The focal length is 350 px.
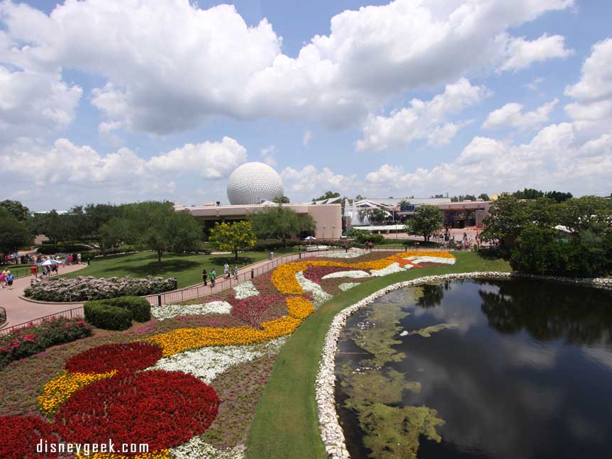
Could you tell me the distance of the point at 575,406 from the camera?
45.2 feet

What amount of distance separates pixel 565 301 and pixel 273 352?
24.9m

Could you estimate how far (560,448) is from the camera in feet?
38.3

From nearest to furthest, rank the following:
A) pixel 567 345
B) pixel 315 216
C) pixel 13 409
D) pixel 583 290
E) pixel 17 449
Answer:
1. pixel 17 449
2. pixel 13 409
3. pixel 567 345
4. pixel 583 290
5. pixel 315 216

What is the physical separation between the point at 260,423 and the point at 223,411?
61.7 inches

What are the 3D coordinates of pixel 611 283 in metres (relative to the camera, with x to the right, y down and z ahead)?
(28.66, 5.07, 31.47)

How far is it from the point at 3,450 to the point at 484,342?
2139 centimetres

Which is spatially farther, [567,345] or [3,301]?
[3,301]

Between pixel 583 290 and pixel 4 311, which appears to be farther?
pixel 583 290

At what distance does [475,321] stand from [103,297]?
84.8ft

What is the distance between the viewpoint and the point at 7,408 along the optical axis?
500 inches

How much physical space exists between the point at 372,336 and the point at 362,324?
2.24m

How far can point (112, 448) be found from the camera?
1086 cm

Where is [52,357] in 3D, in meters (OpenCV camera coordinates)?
(-11.40, 5.77, 16.42)

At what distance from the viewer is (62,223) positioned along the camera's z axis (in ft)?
188

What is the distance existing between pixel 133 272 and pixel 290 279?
52.0ft

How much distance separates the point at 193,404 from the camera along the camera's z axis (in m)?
13.2

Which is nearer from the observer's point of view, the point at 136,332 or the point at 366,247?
the point at 136,332

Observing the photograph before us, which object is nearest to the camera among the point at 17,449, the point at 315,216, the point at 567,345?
the point at 17,449

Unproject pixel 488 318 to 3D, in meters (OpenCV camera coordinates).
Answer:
(13.01, 6.36, 24.27)

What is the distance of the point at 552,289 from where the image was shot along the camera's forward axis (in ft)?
105

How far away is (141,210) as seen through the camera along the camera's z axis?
147ft

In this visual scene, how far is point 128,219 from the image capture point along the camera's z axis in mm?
43743
